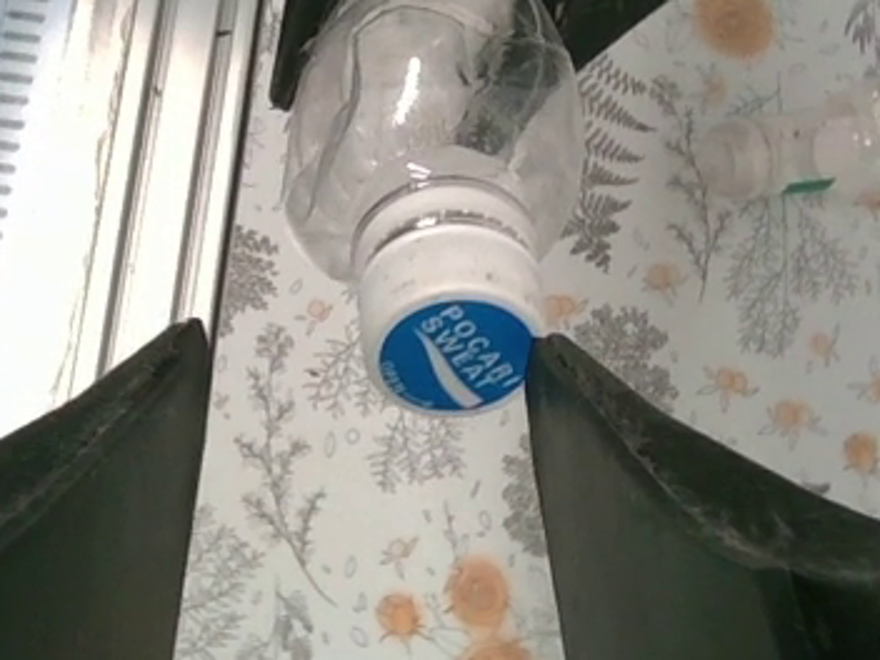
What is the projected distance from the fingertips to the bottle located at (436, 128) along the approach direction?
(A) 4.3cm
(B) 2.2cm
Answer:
(A)
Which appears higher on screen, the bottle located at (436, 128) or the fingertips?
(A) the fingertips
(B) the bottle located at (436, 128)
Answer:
(B)
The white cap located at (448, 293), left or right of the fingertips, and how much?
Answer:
1.2cm right
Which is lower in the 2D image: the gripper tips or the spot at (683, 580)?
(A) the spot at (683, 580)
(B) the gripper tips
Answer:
(A)
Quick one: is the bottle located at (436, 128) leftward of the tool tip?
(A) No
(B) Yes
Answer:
(A)
